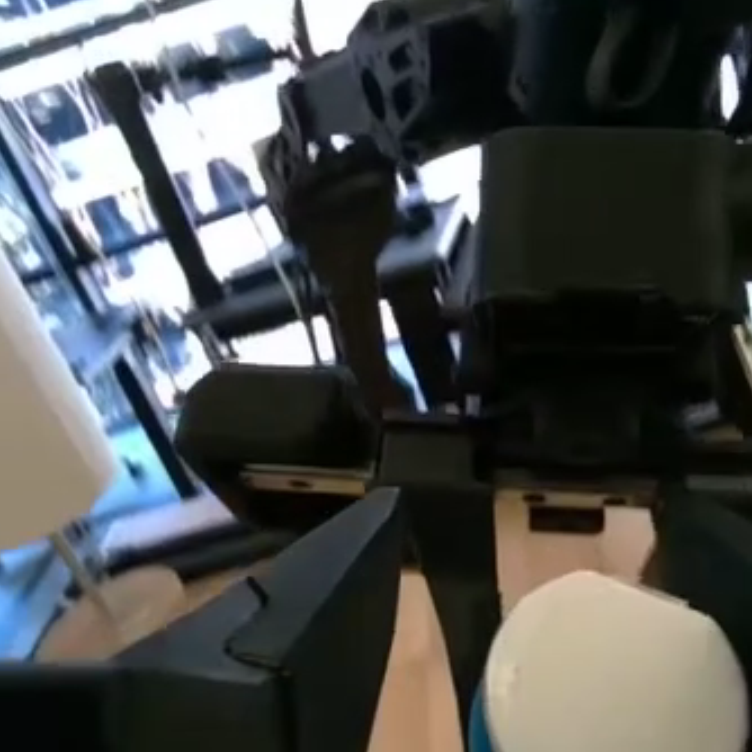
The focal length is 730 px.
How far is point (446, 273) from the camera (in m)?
1.137
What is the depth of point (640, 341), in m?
0.150
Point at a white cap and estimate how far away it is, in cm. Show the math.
Position in the image: (615, 681)
Endpoints: (482, 681), (744, 681)
Span in pixels = 744 − 482 = 262 px
Real span ≈ 2.8 cm
Depth = focal length × real span ÷ span in pixels = 730 × 2.8 ÷ 262 = 7.8 cm
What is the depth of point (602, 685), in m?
0.077
